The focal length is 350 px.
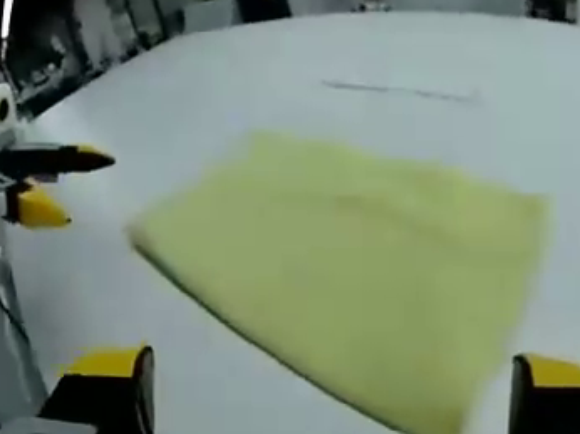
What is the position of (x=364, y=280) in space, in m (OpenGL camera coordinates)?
(0.053, -0.047, -0.251)

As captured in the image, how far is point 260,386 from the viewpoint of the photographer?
0.210 metres

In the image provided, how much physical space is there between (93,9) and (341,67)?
577.1cm

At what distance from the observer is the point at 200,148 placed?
0.499 meters

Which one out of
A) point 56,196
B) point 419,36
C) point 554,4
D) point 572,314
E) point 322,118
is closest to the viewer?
point 572,314

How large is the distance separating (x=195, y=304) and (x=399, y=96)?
1.263ft

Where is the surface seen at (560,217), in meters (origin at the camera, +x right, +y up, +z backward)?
(0.222, -0.004, -0.233)

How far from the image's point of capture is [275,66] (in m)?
0.736

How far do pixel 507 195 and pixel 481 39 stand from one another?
53.8 cm

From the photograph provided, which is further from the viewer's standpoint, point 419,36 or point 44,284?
point 419,36

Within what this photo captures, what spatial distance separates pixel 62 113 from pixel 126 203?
1077 mm

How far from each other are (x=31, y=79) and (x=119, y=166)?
5344mm

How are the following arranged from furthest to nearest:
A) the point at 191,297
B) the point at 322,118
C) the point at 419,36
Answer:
the point at 419,36 → the point at 322,118 → the point at 191,297

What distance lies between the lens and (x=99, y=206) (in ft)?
1.487

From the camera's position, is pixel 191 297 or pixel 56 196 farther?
pixel 56 196

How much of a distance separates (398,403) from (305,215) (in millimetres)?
186

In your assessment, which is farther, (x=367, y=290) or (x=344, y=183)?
(x=344, y=183)

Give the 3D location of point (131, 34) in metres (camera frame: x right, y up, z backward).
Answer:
(-2.713, 2.947, -4.930)

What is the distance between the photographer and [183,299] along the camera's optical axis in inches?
11.22

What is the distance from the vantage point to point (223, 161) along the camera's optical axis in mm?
446

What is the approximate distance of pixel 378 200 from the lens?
0.309 m

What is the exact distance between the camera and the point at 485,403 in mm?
158

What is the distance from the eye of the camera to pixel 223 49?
1.067 metres
